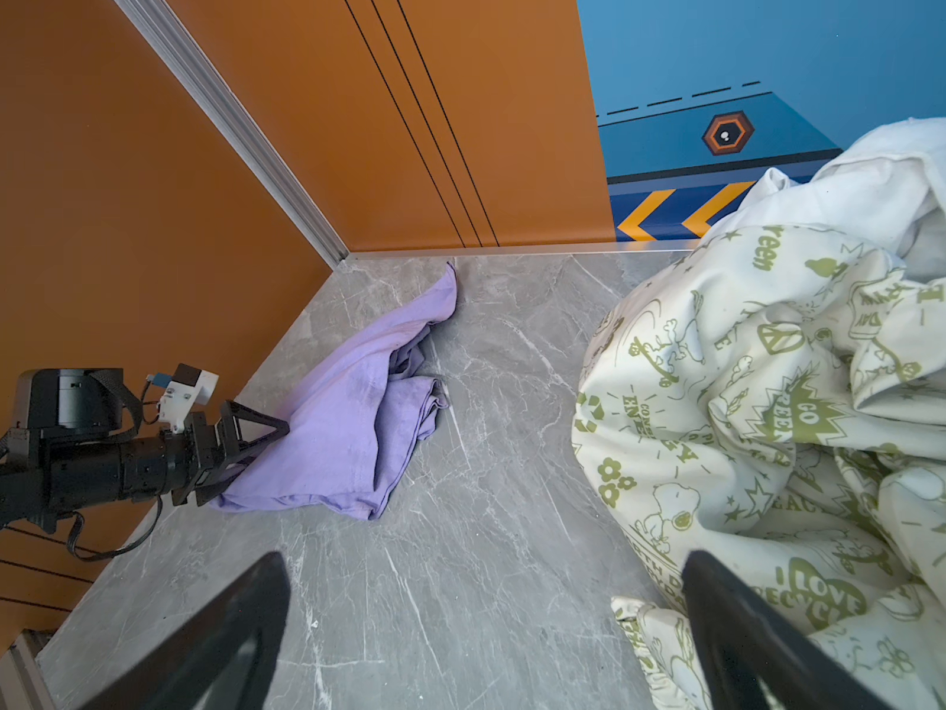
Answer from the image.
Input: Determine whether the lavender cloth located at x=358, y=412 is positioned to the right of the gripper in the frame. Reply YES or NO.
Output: NO
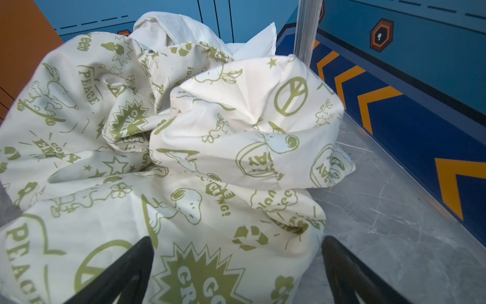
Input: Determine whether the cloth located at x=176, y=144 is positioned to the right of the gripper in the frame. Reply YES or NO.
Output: NO
